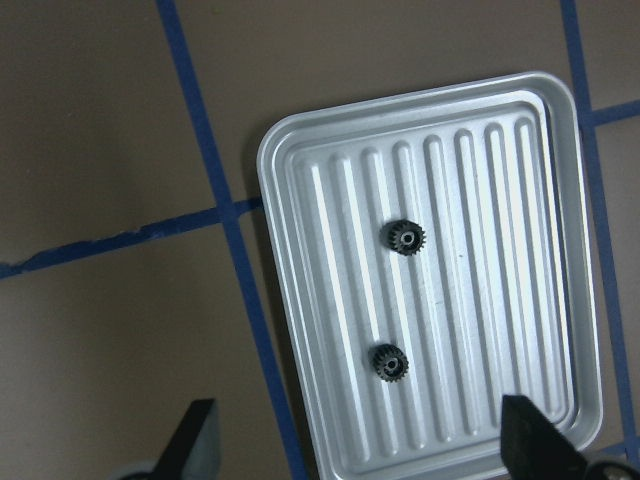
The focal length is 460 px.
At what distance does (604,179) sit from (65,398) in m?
0.377

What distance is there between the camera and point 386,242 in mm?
296

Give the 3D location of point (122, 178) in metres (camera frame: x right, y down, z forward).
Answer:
(-0.120, -0.034, 0.273)

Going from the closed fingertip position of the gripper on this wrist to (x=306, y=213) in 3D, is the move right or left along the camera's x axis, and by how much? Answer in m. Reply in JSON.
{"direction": "left", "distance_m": 0.023}

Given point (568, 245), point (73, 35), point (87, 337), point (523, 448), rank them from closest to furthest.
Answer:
point (523, 448) < point (73, 35) < point (87, 337) < point (568, 245)

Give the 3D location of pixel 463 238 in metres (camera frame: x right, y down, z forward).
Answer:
(0.090, 0.001, 0.302)

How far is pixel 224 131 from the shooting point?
27.6 centimetres

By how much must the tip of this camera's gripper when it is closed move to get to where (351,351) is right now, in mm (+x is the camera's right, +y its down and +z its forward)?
(6, 15, 144)

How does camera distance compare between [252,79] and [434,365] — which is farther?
[434,365]

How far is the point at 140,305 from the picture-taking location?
28.4 cm

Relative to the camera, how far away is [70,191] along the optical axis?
27.1 cm

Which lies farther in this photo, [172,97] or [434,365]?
[434,365]

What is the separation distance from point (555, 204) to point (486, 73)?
0.320 ft

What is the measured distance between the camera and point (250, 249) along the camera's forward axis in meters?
0.288

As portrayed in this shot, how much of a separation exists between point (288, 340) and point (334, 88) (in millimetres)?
161

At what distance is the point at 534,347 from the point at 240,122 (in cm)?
24.6

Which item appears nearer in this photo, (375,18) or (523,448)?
(523,448)

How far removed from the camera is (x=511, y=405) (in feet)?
0.453

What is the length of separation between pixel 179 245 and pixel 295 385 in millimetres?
118

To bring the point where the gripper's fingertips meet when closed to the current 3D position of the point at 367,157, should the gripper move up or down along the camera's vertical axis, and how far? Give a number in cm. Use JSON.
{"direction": "up", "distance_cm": 10.9}

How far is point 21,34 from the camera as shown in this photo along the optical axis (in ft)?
0.842

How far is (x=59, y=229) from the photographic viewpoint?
273mm

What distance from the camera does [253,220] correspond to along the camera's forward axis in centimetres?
28.5

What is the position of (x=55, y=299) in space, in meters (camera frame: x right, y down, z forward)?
(-0.163, 0.038, 0.278)

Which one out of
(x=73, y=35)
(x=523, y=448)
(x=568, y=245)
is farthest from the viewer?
(x=568, y=245)

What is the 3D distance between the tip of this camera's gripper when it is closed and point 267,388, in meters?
0.155
